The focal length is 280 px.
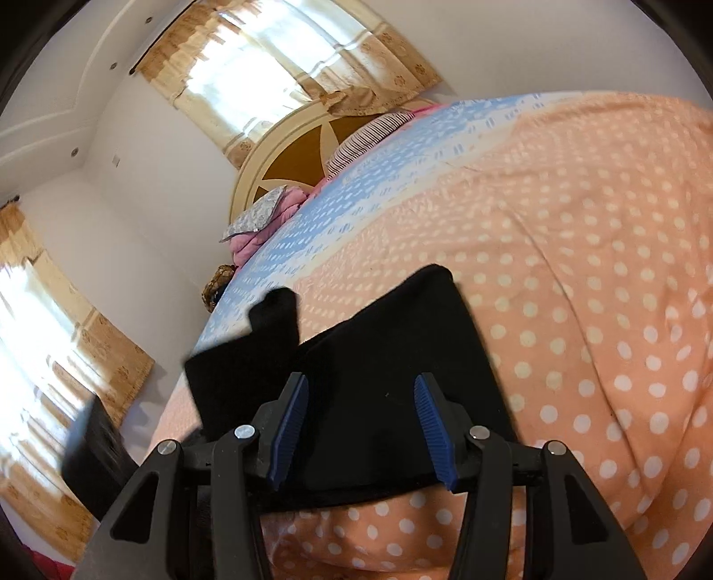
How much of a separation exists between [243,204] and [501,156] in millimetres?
1899

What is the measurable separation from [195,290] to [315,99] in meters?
1.824

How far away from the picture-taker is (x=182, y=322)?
184.8 centimetres

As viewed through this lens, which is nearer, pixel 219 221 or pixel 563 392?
pixel 563 392

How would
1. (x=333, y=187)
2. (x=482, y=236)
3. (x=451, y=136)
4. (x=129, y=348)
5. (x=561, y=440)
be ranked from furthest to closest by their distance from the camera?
(x=129, y=348)
(x=333, y=187)
(x=451, y=136)
(x=482, y=236)
(x=561, y=440)

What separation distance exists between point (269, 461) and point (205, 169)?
2215mm

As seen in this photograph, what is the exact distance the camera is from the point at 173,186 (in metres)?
1.672

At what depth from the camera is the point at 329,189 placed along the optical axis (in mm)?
1145

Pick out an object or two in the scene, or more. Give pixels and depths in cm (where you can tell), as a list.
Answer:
- bed (602, 268)
- black pants (392, 378): 15.6 cm
- headboard (290, 174): 166.4 cm

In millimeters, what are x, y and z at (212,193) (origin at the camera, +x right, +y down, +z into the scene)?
(-1117, -854, 1751)

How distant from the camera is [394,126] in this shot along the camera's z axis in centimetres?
123.3

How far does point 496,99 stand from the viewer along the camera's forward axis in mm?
510

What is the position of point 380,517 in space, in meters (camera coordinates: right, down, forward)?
(0.013, 0.122, 0.124)

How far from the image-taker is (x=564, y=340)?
0.113 m

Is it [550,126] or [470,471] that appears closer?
[470,471]

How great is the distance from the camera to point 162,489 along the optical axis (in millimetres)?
44

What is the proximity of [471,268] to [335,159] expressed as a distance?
58.88 inches

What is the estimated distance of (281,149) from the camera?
1.561 metres
